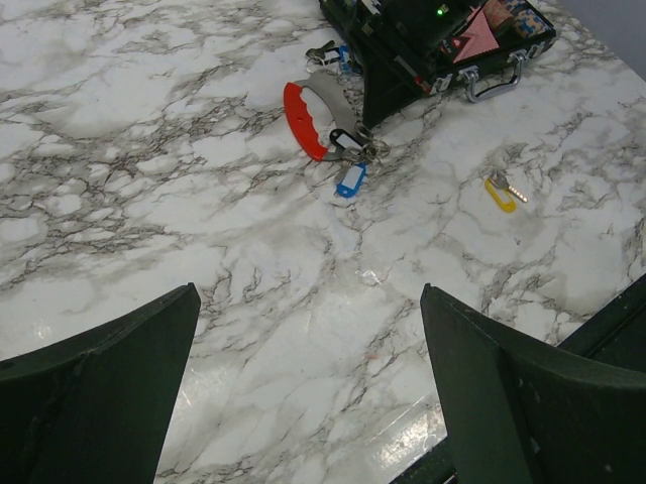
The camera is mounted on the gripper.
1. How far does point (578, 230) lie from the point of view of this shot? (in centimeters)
Maybe 46.7 centimeters.
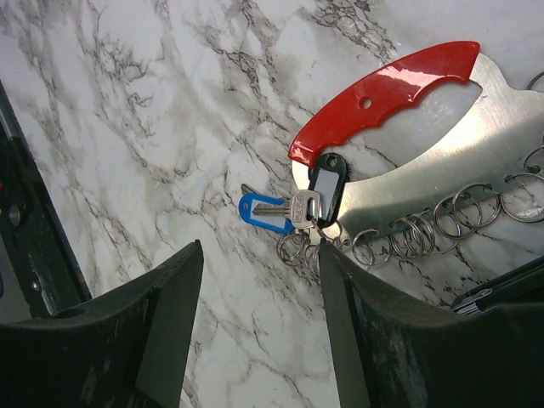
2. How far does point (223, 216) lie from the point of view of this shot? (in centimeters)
Maybe 26.1 centimeters.
